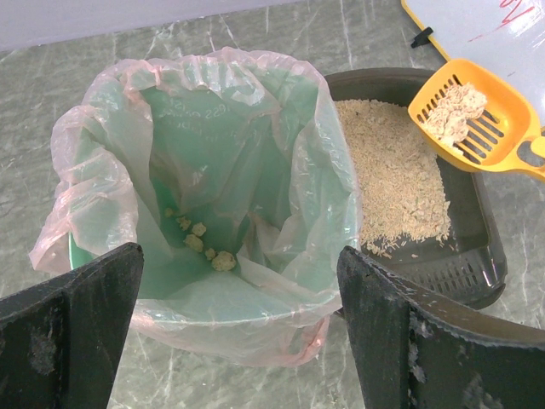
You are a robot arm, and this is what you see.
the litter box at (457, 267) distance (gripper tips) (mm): 418
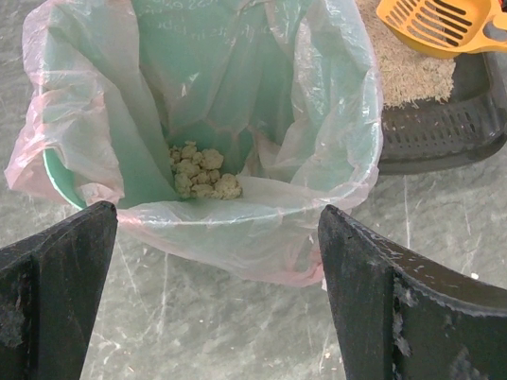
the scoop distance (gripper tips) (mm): 430
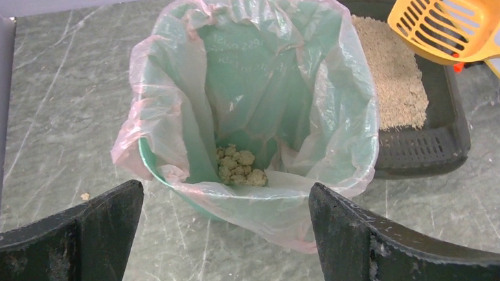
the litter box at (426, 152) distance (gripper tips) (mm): 418
